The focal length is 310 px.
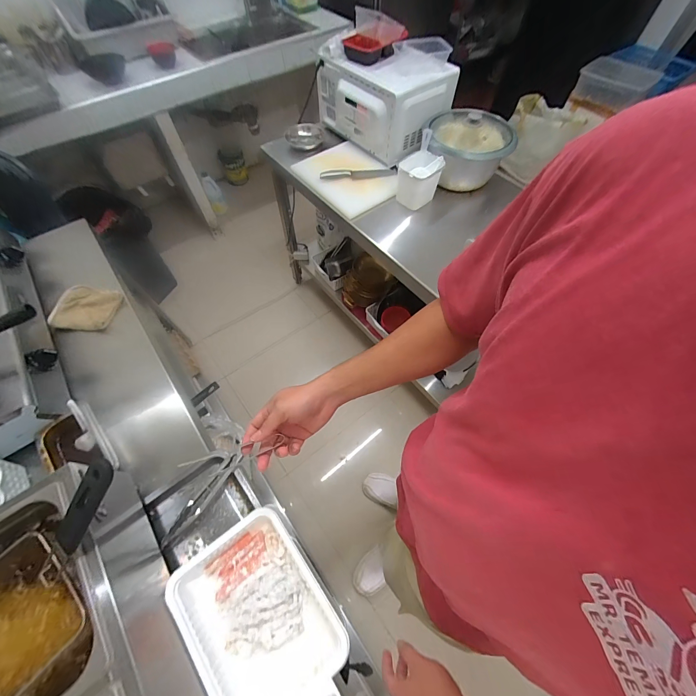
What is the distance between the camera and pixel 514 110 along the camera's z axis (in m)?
1.921

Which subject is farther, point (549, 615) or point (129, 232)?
point (129, 232)

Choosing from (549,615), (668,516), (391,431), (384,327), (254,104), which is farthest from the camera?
(254,104)

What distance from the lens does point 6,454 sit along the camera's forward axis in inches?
24.05

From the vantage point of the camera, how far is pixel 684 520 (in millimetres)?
142

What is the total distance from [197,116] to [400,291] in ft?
5.465

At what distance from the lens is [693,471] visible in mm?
143

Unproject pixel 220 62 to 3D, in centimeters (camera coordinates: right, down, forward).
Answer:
(-57.6, -129.3, 138.3)

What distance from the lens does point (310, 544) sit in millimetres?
1313

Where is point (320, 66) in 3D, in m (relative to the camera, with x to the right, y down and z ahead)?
(-0.098, -1.014, 1.099)

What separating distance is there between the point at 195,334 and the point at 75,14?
63.27 inches

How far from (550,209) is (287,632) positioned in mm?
680

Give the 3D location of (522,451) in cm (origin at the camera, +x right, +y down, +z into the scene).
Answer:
(13.1, 7.8, 23.0)

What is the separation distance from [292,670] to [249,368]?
4.772ft

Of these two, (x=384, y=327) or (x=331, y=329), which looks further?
(x=331, y=329)

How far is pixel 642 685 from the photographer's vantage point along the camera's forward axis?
0.490ft

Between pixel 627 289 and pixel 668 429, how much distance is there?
76 mm

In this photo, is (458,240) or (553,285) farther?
(458,240)

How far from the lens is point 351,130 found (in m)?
1.148

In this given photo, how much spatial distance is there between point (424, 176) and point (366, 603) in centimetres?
154.2

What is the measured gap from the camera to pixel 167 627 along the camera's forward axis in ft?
1.610

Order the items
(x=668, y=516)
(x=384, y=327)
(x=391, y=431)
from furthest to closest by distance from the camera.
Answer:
(x=391, y=431) → (x=384, y=327) → (x=668, y=516)

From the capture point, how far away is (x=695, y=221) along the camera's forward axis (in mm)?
154
